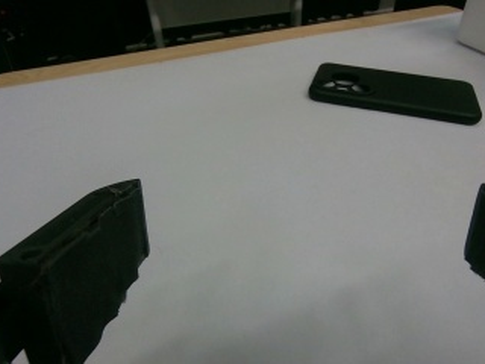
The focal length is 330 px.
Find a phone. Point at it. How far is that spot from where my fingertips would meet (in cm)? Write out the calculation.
Where the fingertips would meet: at (303, 204), depth: about 11.4 cm
Phone: at (416, 94), depth: about 32.5 cm
Ahead = object depth - fingertip depth = 32.5 - 11.4 = 21.1 cm
Right of the fingertips: about 12.9 cm
Down from the fingertips: about -9.4 cm
Distance = sqrt(ahead^2 + right^2 + down^2) = sqrt(21.1^2 + 12.9^2 + (-9.4)^2) = 26.5 cm
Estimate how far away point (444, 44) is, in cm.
45.2
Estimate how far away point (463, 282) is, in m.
0.18
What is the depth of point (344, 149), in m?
0.27
